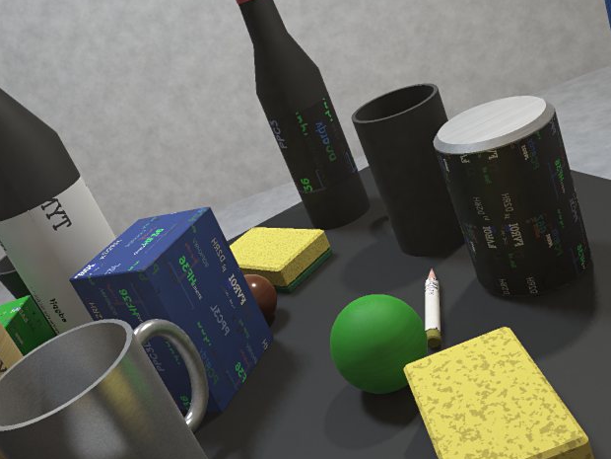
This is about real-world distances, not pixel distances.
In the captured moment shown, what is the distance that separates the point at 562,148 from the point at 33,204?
356 mm

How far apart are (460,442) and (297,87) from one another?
0.364m

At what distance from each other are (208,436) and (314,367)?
8.1 centimetres

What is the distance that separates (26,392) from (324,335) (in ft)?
0.659

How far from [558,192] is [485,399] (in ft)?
0.487

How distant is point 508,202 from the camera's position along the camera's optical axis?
0.401 m

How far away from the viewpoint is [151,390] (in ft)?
1.122

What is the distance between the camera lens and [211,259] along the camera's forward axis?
18.10 inches

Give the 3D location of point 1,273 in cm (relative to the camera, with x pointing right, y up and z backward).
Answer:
(-26.0, -3.8, -59.2)

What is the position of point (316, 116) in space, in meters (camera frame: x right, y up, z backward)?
(0.010, 0.098, -0.598)

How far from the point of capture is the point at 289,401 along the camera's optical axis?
43.5 centimetres

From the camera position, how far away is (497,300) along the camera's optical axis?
444mm

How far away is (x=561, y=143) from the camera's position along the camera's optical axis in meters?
0.405

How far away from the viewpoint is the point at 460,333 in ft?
1.407

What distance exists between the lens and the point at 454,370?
1.120 ft

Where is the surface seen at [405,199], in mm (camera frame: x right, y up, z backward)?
(74, 22, -510)

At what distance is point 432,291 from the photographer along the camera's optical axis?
0.465 metres

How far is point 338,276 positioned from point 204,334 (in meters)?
0.145
